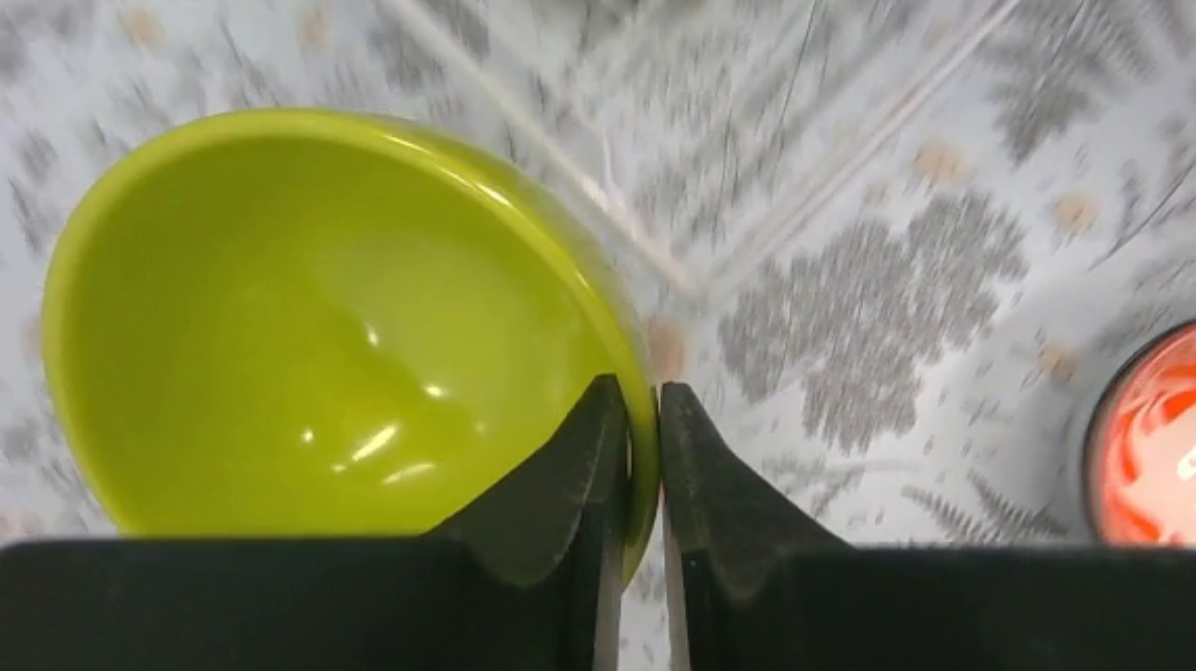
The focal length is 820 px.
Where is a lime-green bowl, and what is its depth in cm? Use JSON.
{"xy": [321, 321], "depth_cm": 18.1}
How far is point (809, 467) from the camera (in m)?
0.344
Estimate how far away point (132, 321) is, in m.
0.148
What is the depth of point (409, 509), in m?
0.185
